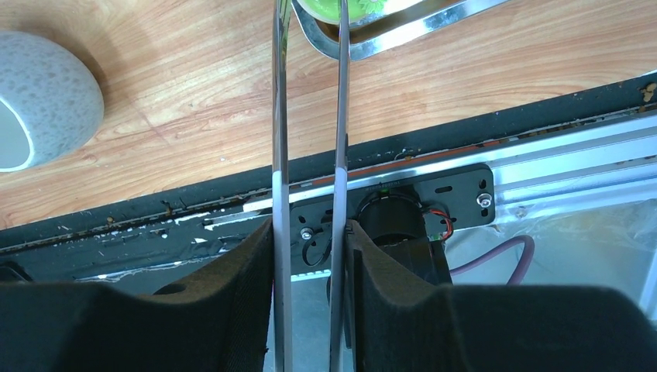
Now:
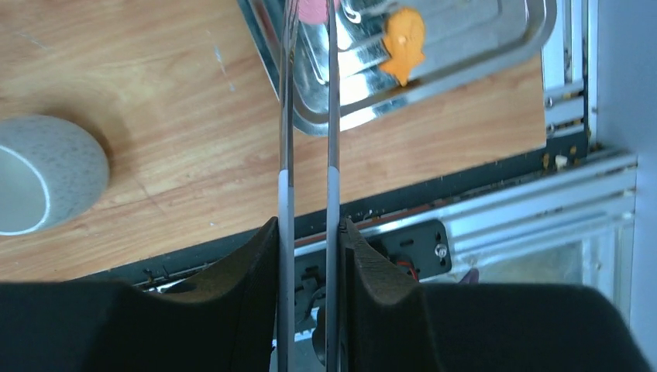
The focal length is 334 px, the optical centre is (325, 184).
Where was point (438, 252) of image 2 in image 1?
[480, 201]
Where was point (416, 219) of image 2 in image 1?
[458, 163]
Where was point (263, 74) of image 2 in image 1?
out of view
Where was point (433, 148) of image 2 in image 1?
[491, 75]
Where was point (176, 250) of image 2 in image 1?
[188, 185]
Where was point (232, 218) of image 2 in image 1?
[244, 154]
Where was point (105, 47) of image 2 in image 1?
out of view
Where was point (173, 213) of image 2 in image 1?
[181, 146]
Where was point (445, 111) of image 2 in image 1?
[515, 22]
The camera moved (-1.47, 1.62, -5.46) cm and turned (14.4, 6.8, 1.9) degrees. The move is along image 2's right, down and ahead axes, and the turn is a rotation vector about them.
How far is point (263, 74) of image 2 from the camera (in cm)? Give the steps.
In image 1: out of view, so can't triangulate
Estimated depth ≈ 31.1 cm
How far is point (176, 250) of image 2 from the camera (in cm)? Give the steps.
In image 1: (188, 185)
Lens distortion: small
Corrected for the turn = (188, 185) rotated by (-14.4, -6.8, -1.9) degrees = (134, 279)
Disparity in x = 134 - 176 = -42 px
Pixels from centre = 134 - 325 = -191 px
Depth = (focal length * move right - pixels from centre * move ahead) / disparity = (334 * (-1.47) - (-191) * (-5.46)) / (-42) = (-490.98 - 1042.86) / (-42) = -1533.84 / (-42) = 36.5 cm
